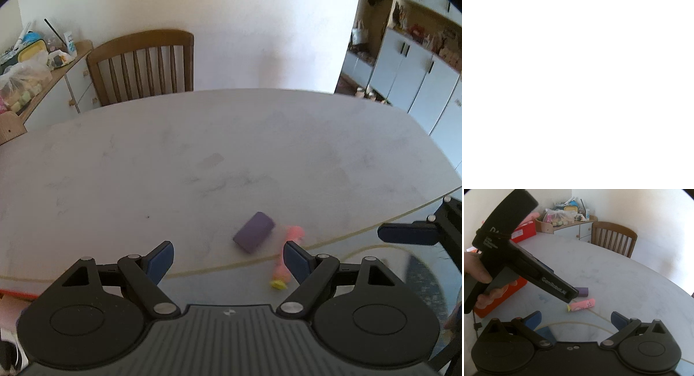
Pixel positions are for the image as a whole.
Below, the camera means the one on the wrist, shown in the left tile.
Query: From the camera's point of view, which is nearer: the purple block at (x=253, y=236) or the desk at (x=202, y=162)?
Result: The purple block.
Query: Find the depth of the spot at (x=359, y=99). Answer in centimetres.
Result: 39cm.
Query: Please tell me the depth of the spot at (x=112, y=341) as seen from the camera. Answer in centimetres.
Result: 4cm.
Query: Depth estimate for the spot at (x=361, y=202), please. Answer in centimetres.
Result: 23cm.
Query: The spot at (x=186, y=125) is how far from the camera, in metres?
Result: 0.30m.
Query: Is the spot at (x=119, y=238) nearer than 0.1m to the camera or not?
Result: Nope.
